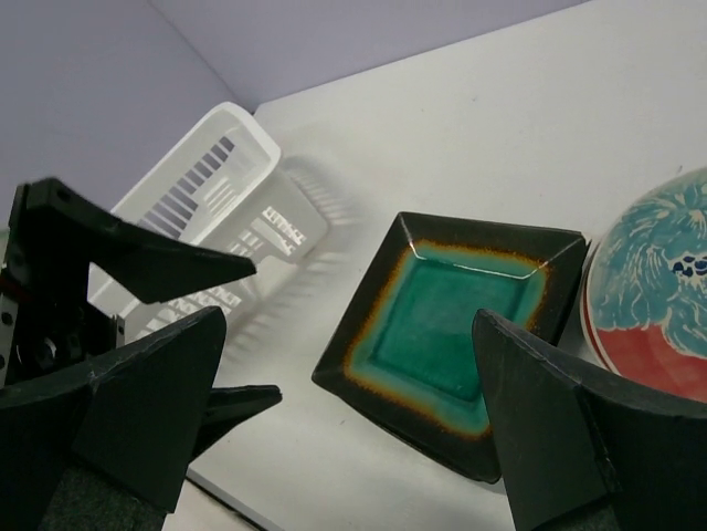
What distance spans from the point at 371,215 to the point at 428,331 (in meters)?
0.214

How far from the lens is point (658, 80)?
43.0 centimetres

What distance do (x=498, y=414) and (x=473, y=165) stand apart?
43.3 centimetres

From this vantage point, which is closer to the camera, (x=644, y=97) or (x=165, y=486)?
(x=165, y=486)

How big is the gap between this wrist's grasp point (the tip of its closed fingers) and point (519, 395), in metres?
0.064

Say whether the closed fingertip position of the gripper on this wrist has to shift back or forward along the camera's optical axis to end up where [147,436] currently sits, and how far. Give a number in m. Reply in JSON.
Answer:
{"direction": "back", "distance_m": 0.051}

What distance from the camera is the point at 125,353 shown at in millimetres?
100

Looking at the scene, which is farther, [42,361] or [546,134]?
[546,134]

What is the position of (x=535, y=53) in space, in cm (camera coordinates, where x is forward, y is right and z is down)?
(55.5, 22.2, -26.9)

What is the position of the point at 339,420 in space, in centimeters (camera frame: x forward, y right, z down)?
(43.0, -2.4, 15.7)

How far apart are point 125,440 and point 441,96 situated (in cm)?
61.9

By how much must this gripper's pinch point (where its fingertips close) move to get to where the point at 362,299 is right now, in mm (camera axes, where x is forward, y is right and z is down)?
(315, 5, 20)

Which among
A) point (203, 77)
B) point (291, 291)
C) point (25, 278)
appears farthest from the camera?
point (203, 77)

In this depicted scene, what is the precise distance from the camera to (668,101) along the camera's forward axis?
1.350 ft

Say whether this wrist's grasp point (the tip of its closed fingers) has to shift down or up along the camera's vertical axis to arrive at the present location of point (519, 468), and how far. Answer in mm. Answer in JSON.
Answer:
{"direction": "down", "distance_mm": 30}

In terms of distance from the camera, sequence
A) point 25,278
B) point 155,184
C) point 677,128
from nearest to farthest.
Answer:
1. point 25,278
2. point 677,128
3. point 155,184

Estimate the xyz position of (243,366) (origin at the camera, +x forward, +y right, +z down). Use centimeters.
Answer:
(55.1, -15.2, 13.3)

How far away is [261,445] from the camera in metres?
0.467

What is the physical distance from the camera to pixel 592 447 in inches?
2.75

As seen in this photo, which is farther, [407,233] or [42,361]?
[407,233]

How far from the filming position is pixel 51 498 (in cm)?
7.0

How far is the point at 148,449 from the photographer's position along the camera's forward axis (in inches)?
3.88

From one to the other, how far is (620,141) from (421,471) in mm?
360

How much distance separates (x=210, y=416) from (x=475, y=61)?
595mm

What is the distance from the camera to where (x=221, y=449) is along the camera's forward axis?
496 millimetres

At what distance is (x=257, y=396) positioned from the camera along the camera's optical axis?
0.728ft

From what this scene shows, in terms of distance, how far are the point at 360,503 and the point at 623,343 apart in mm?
250
